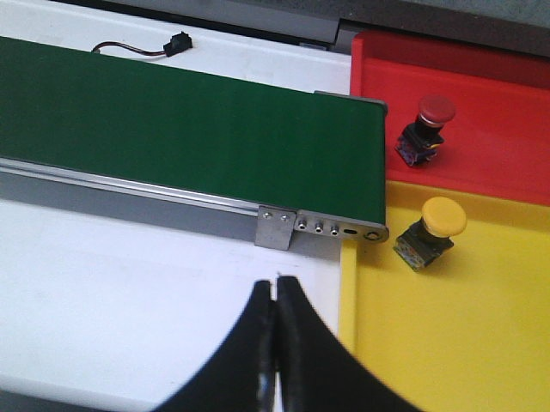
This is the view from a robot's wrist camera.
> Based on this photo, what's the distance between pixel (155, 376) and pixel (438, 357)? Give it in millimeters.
My estimate is 238mm.
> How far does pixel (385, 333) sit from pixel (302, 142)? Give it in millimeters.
Roughly 188mm in a straight line.
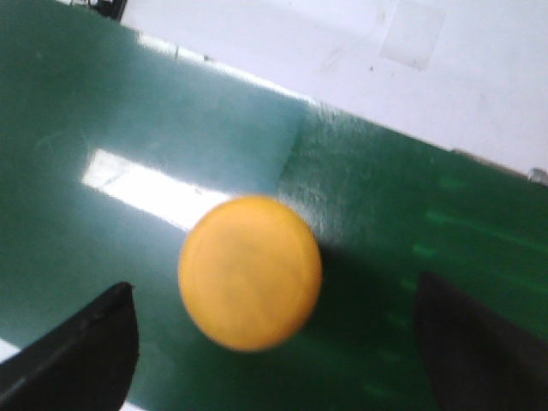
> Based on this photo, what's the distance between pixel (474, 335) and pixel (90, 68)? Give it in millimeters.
My estimate is 192mm.
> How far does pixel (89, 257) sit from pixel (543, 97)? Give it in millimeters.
Roughly 268mm in a straight line.
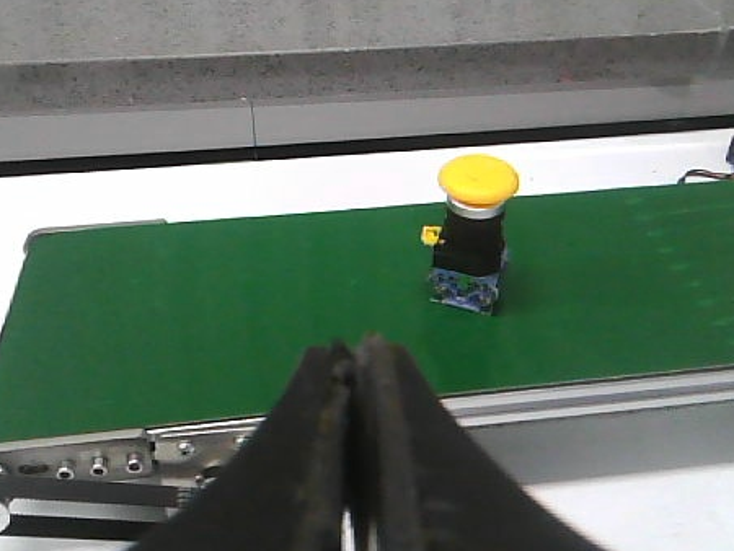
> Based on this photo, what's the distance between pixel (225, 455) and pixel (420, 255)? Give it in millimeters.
My estimate is 153mm.
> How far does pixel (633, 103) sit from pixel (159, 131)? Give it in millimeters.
Roughly 393mm in a straight line.
